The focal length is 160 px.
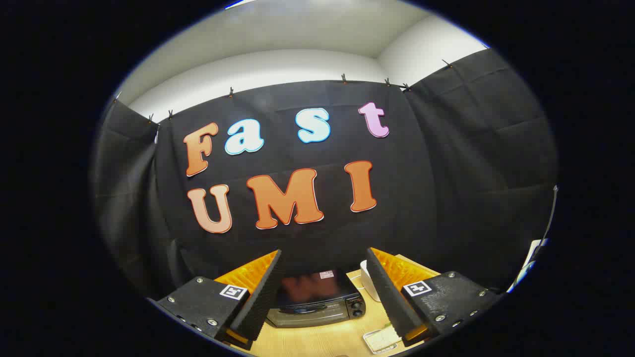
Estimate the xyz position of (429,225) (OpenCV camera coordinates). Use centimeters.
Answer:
(70.8, 30.8, 86.9)

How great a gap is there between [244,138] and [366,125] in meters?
0.678

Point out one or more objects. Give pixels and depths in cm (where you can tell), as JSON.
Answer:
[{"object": "shut toaster oven", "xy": [317, 302], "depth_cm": 33.0}, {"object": "wooden table", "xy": [322, 341]}]

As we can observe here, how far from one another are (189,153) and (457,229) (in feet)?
5.753

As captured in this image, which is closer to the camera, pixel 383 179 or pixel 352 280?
pixel 352 280

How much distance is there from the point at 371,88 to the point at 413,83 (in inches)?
15.04

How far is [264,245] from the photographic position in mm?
729

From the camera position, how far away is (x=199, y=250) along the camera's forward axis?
0.677 metres

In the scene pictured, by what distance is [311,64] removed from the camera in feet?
2.915

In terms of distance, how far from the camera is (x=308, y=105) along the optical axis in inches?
32.12

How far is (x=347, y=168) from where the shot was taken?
81.7cm

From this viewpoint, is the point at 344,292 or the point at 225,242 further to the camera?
the point at 225,242

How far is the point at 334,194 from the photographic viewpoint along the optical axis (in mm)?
797

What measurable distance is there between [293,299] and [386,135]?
1.001m

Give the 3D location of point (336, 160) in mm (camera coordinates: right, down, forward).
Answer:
(71, -144, 813)

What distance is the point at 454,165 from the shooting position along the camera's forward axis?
75.2 centimetres

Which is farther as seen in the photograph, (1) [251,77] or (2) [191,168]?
(1) [251,77]

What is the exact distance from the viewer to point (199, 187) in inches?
27.61
